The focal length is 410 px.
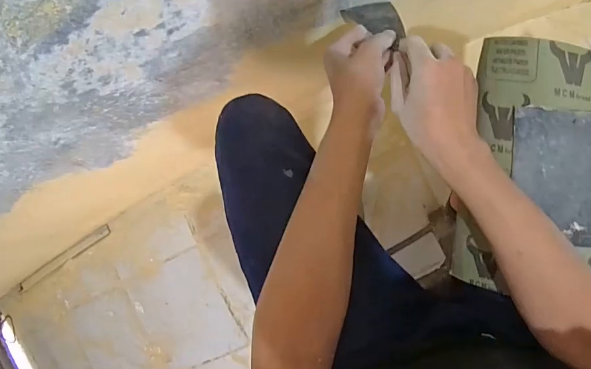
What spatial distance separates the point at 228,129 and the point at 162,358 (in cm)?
94.8

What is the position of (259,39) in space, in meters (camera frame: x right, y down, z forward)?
(-0.054, -0.185, 0.510)

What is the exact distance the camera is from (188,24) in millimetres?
393

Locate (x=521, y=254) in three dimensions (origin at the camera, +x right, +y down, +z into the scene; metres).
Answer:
(0.205, 0.066, 0.331)

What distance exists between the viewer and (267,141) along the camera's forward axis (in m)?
0.424

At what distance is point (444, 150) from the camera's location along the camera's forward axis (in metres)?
0.358

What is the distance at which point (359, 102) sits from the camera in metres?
0.401

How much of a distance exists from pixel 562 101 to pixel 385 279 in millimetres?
287

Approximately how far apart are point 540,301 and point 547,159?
0.465ft

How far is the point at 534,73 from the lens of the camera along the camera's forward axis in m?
0.337

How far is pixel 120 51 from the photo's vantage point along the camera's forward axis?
38.2 cm

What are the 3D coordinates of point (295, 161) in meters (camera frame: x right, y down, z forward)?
(0.000, -0.023, 0.416)

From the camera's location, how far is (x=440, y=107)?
0.357m

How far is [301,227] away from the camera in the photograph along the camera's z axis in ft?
1.237

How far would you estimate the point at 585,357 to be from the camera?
280mm
